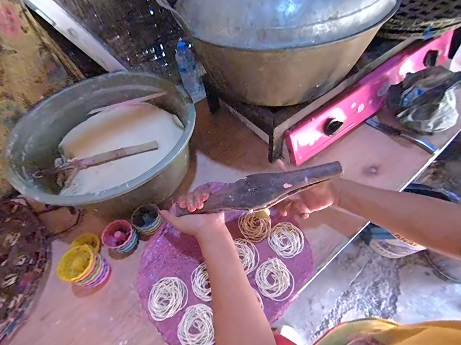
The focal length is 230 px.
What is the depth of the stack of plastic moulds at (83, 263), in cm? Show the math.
Edge pixels: (56, 268), (110, 268)
Real size ≈ 10.9 cm
Apparent size = 110 - 56 = 54 px
Depth = focal length · real size / apparent size = 230 · 10.9 / 54 = 46.4 cm
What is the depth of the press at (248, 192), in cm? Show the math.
Edge pixels: (177, 216), (339, 162)
Real size ≈ 32.1 cm
Apparent size = √((339 - 177)² + (216 - 162)²) = 171 px
Depth = focal length · real size / apparent size = 230 · 32.1 / 171 = 43.2 cm
